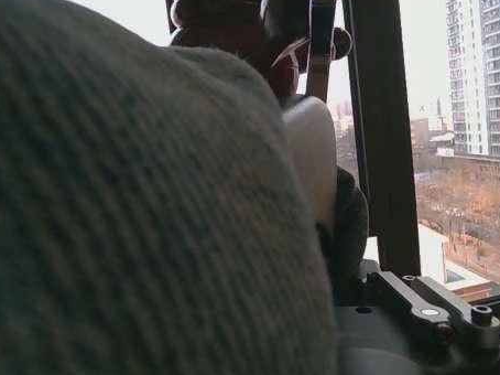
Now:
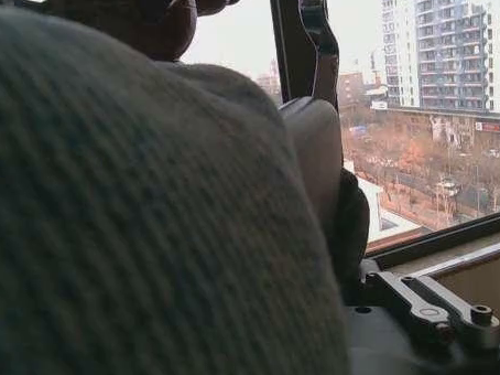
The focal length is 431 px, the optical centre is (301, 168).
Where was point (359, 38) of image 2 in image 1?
[426, 84]
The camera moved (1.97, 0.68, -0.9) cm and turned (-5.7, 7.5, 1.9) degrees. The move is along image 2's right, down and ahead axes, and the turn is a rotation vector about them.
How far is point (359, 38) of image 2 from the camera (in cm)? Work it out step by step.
In image 1: (426, 84)
Lens distortion: small
Corrected for the turn = (426, 84) rotated by (5.7, -7.5, -1.9) degrees = (366, 38)
Disparity in x = 366 - 359 = 7 px, too small to triangulate
Depth by eye ≈ 130.5 cm
